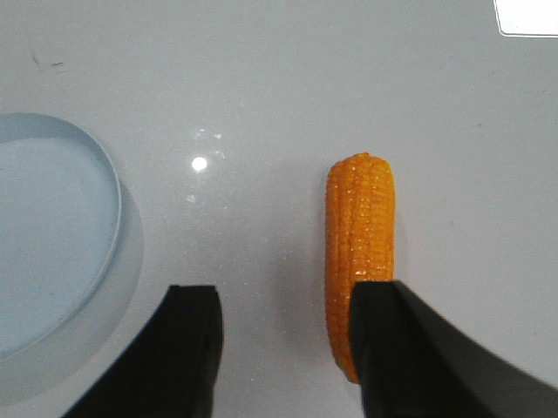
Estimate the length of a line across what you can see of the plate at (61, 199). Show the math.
Physical size ≈ 15.0 cm
Edges: (60, 119), (60, 324)
Size in pixels = 324 − 119 = 205 px
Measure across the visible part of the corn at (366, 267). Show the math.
Physical size ≈ 3.9 cm
Edges: (325, 267), (393, 268)
Size in pixels = √((393 − 325)² + (268 − 267)²) = 68 px
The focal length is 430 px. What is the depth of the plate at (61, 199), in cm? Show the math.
Distance from the camera = focal length × physical size / size in pixels = 430 × 15.0 / 205 = 31.5 cm
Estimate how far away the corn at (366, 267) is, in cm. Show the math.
Distance from the camera = focal length × physical size / size in pixels = 430 × 3.9 / 68 = 24.7 cm
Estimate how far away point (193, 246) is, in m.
0.297
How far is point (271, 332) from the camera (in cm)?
27.2
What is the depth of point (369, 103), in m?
0.340
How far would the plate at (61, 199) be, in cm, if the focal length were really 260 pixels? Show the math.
Distance from the camera = focal length × physical size / size in pixels = 260 × 15.0 / 205 = 19.0 cm
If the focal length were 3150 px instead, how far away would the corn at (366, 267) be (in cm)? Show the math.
Distance from the camera = focal length × physical size / size in pixels = 3150 × 3.9 / 68 = 180.7 cm
